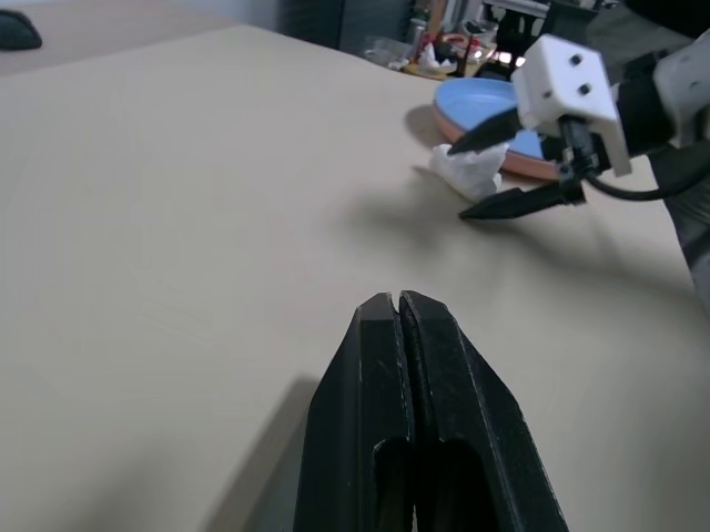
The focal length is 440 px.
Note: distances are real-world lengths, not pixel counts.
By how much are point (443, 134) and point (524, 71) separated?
0.663 feet

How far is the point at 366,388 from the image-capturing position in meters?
0.064

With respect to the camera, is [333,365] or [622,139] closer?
[333,365]

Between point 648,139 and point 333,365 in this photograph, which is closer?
point 333,365

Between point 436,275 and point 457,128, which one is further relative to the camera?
point 457,128

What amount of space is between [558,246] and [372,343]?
28.2cm

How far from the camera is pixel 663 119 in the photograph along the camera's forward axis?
0.254 meters

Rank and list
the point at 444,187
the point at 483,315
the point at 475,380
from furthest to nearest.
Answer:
the point at 444,187 > the point at 483,315 > the point at 475,380

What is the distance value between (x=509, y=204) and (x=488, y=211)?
0.051ft

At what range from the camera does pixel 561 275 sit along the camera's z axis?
0.940ft

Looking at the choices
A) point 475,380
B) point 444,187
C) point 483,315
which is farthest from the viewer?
point 444,187

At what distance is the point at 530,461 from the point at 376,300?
1.59 inches

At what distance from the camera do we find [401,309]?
86mm

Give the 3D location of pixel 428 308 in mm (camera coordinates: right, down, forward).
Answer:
(13, 8, 81)

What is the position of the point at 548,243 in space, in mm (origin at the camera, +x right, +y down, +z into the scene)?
(139, -18, 315)

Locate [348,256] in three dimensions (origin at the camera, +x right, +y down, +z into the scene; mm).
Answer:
(-4, -7, 266)

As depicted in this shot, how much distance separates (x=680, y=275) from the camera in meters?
0.313

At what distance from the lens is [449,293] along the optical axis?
25.5 centimetres

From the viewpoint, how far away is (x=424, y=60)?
3.618 ft

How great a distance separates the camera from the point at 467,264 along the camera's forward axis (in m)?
0.280

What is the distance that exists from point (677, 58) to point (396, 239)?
19.5cm

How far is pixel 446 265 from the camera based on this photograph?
0.275 meters

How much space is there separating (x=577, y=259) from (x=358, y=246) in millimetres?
155
